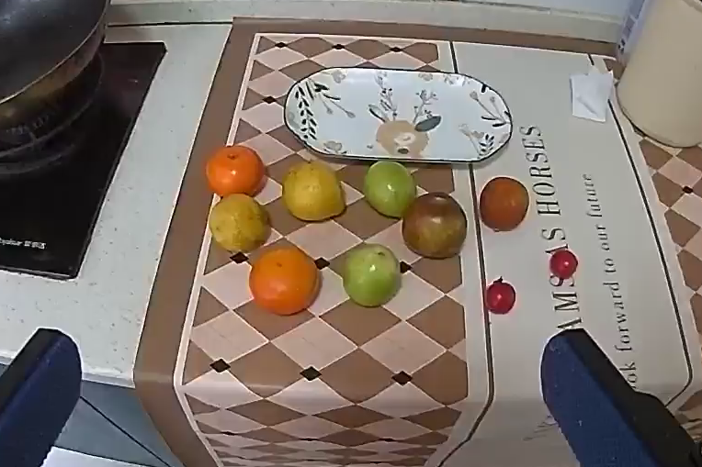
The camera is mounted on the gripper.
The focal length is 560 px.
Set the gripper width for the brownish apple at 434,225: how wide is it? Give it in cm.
6.6 cm
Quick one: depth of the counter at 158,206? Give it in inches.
23.7 in
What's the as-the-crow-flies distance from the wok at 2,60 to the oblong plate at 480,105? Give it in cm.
64.5 cm
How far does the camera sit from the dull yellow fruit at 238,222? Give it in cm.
54.1 cm
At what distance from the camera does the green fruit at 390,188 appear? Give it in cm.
56.9 cm
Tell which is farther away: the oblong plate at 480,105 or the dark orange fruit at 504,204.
The oblong plate
